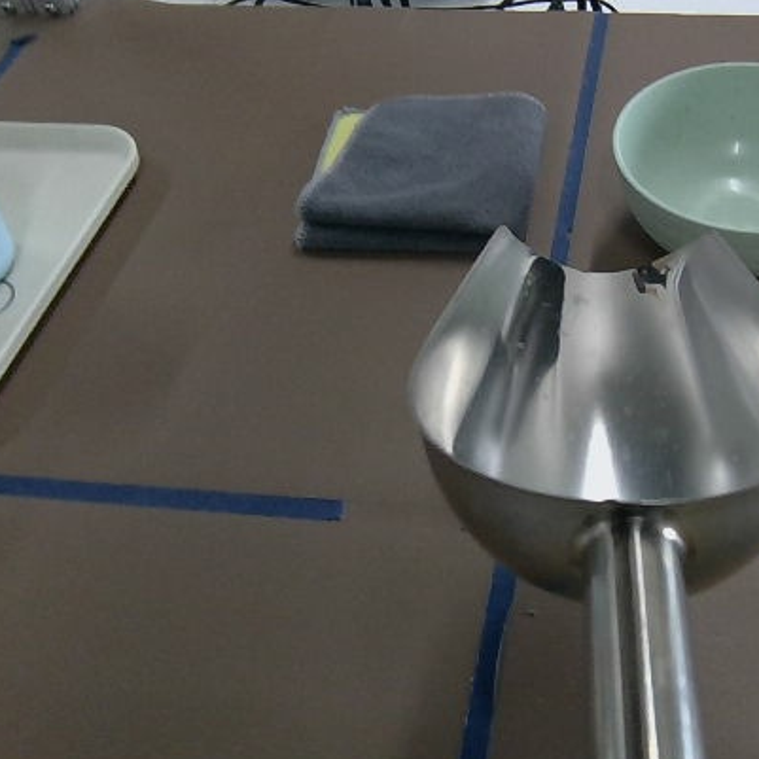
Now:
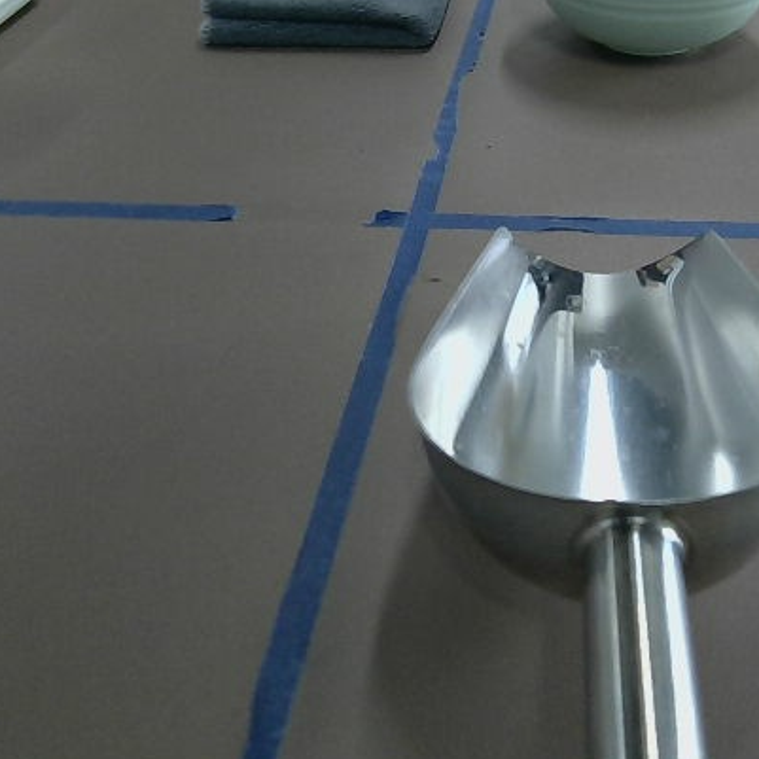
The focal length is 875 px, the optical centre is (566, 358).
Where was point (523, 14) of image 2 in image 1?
[609, 201]
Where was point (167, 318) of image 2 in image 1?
[289, 660]
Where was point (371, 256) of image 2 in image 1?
[470, 576]
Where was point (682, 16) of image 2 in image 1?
out of view
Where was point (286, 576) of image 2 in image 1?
out of view
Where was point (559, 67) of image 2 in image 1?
hidden
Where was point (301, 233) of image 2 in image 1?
[404, 541]
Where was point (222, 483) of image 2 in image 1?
out of view
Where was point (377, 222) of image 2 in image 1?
hidden
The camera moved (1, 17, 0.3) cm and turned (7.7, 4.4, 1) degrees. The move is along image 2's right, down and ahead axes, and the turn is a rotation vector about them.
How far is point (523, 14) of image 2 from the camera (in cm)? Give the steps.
In image 1: (609, 201)
Lens distortion: small
Without the rotation = (609, 201) rotated by (-7.7, -4.4, -1) degrees = (540, 320)
Disparity in y = 320 - 14 = 306 px
Pixels from centre = 320 - 358 = -38 px
Depth = (focal length * move down - pixels from centre * move ahead) / disparity = (875 * 17 - (-38) * 0.3) / 306 = (14875 - (-11.4)) / 306 = 14886.4 / 306 = 48.6 cm
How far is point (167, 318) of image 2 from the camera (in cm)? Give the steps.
In image 1: (289, 660)
Lens distortion: small
Without the rotation = (289, 660) rotated by (-7.7, -4.4, -1) degrees = (201, 816)
Disparity in y = 816 - 318 = 498 px
Pixels from centre = 816 - 358 = 458 px
Depth = (focal length * move down - pixels from centre * move ahead) / disparity = (875 * 17 - 458 * 0.3) / 498 = (14875 - 137.4) / 498 = 14737.6 / 498 = 29.6 cm
